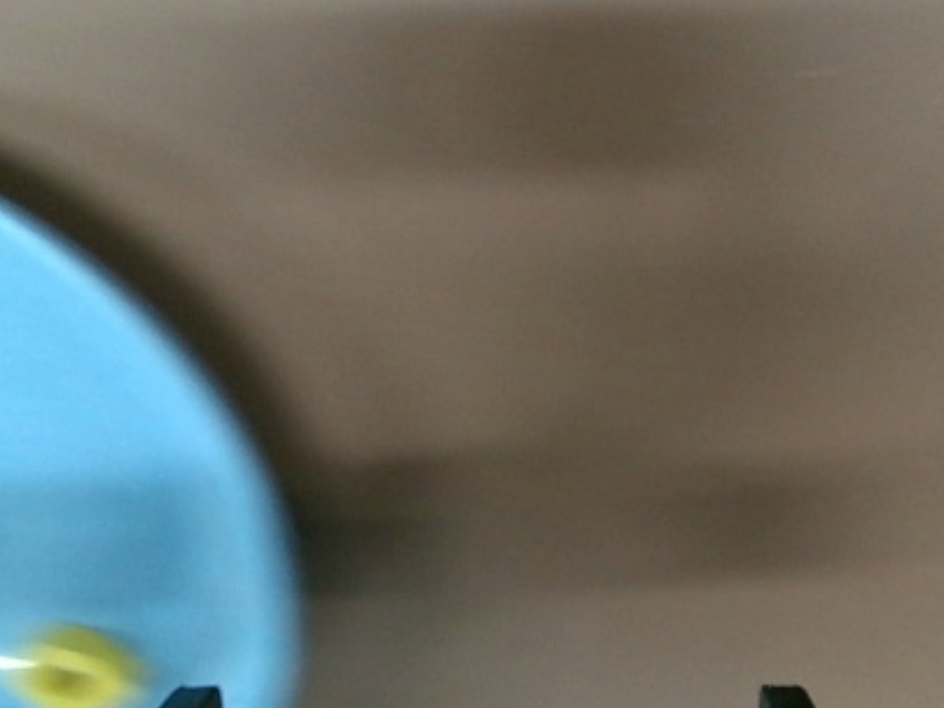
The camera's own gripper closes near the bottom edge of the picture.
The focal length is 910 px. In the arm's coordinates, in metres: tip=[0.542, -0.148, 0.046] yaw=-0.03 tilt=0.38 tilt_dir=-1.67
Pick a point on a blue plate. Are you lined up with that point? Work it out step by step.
Blue plate: at (43, 526)
Spot straight below the gripper: (512, 526)
Offset right in the image ~ -0.107 m
Offset up in the image ~ 0.006 m
Image right, in the arm's axes = (cos(yaw), sin(yaw)) = (cos(-0.03), sin(-0.03)) = (1.000, -0.030)
Image up, in the arm's axes = (-sin(yaw), cos(yaw)) = (0.030, 1.000)
Move = offset right * image right + offset up * image up = -0.107 * (1.000, -0.030) + 0.006 * (0.030, 1.000) = (-0.107, 0.009) m
Target = tip + move = (0.542, -0.148) + (-0.107, 0.009) = (0.435, -0.139) m
Length of the move = sqrt((-0.107)**2 + 0.009**2) = 0.107 m
Lined up (within 0.02 m)? 0.107 >= 0.02, so no
